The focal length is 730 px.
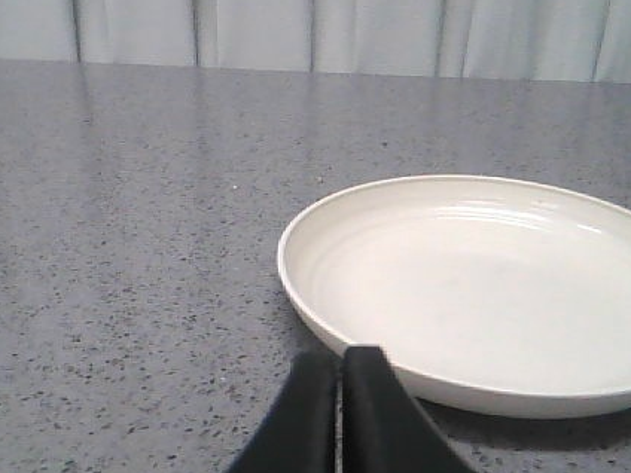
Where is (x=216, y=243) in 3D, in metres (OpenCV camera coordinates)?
(-0.054, 0.004, 0.408)

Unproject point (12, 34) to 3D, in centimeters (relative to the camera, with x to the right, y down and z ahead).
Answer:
(-31.1, -20.8, 76.4)

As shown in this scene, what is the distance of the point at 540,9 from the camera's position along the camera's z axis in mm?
728

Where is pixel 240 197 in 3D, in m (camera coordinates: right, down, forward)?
(-0.047, -0.025, 0.465)

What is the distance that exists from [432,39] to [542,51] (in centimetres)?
11.4

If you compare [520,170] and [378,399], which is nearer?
[378,399]

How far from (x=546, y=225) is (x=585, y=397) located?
0.17 meters

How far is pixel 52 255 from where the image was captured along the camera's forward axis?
393mm

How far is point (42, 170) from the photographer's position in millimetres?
501

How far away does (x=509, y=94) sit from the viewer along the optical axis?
0.69 metres

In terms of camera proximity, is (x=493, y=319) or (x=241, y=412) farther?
(x=493, y=319)

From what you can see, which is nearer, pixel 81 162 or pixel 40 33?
pixel 81 162

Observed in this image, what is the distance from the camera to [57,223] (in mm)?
428

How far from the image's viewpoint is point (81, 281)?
1.210 ft

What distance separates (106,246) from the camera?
0.40 meters

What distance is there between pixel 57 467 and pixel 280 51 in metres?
0.57

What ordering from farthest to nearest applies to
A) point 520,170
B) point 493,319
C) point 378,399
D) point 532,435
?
point 520,170 → point 493,319 → point 532,435 → point 378,399

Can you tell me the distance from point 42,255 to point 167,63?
0.42 metres

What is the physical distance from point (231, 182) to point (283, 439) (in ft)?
1.34

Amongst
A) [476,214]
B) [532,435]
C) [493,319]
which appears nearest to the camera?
[532,435]

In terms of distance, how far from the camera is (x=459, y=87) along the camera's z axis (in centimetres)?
71.2

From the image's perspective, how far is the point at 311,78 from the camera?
732mm

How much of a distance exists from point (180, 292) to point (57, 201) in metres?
0.14
